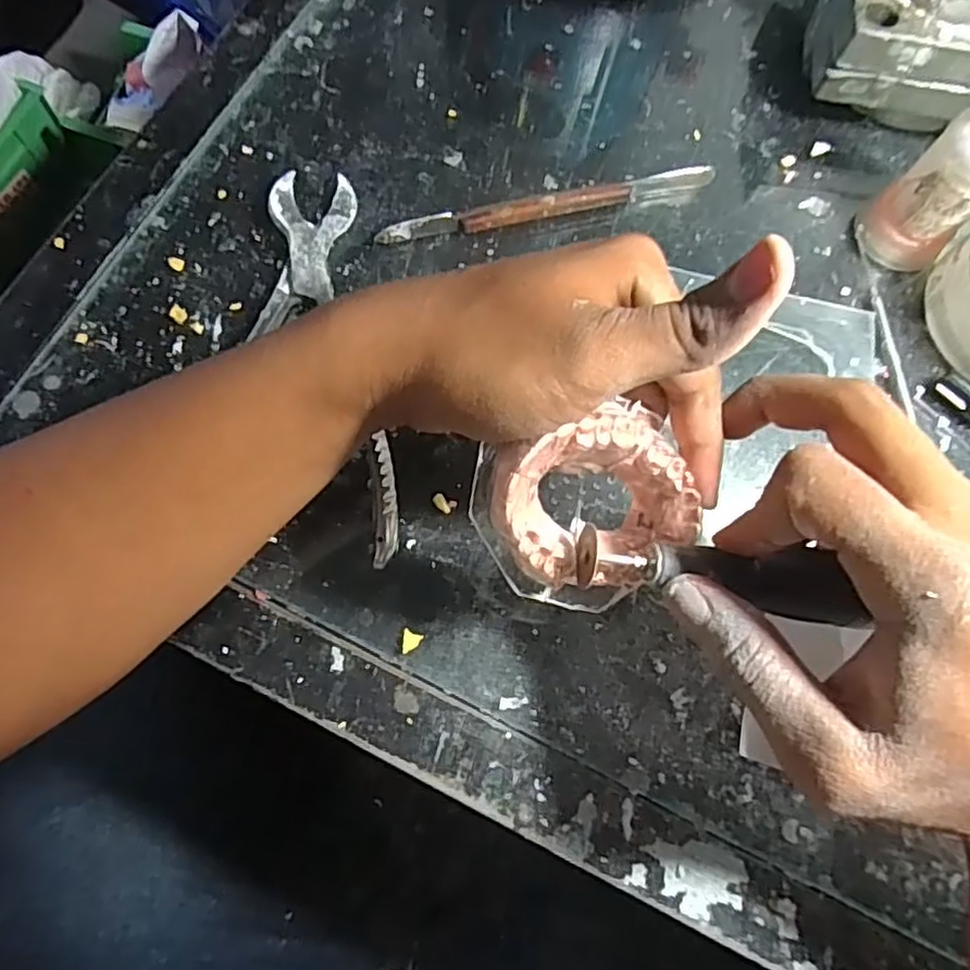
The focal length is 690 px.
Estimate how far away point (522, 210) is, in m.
0.341
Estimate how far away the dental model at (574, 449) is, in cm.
24.6
